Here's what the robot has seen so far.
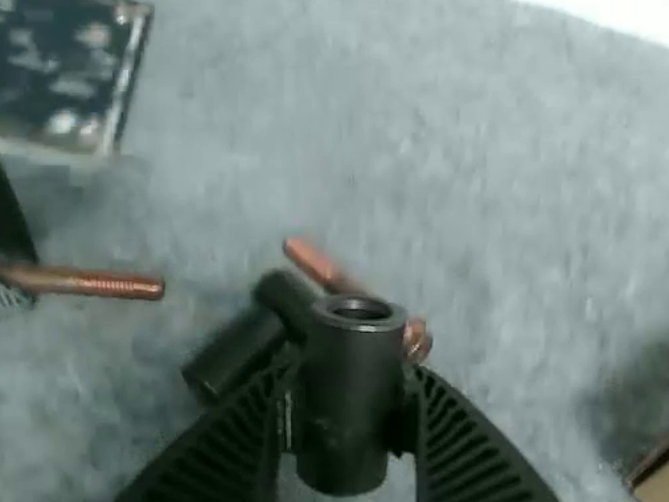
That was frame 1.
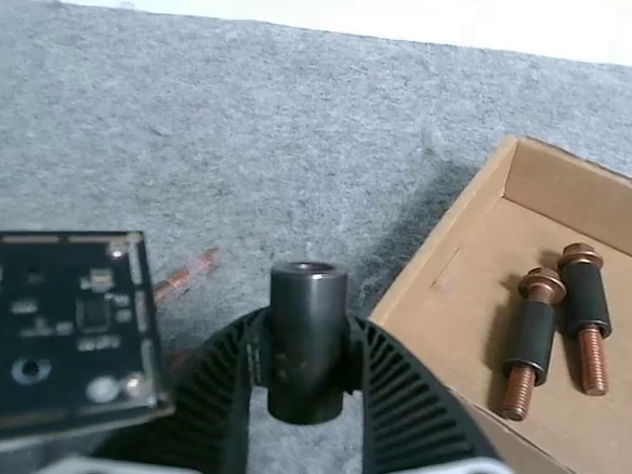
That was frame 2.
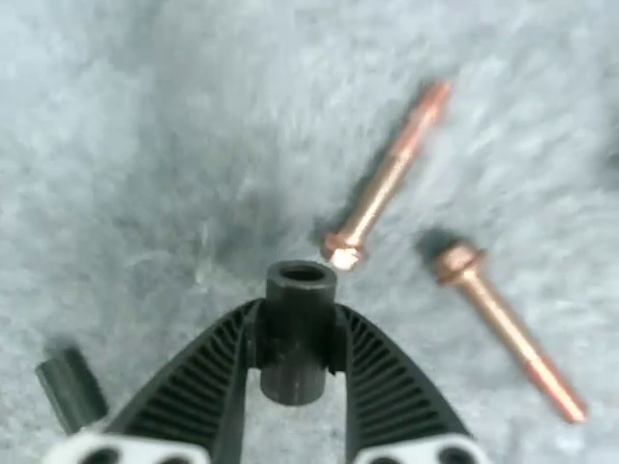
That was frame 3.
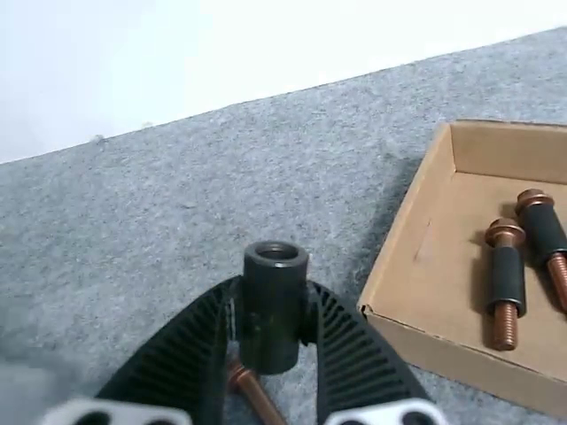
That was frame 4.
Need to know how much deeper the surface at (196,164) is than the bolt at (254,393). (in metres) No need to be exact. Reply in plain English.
Behind the bolt at (254,393), at a greater camera distance, sits the surface at (196,164), by 0.19 metres.
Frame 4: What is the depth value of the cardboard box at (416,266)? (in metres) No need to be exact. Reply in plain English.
The range from the camera to the cardboard box at (416,266) is 0.23 metres.
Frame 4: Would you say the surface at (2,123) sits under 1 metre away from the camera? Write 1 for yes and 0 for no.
1
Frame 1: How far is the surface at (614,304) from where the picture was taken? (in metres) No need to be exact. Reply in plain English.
The surface at (614,304) is at a depth of 0.23 metres.
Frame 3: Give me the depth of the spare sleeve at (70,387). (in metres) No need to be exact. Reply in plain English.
Looking through the camera, the spare sleeve at (70,387) is about 0.19 metres away.
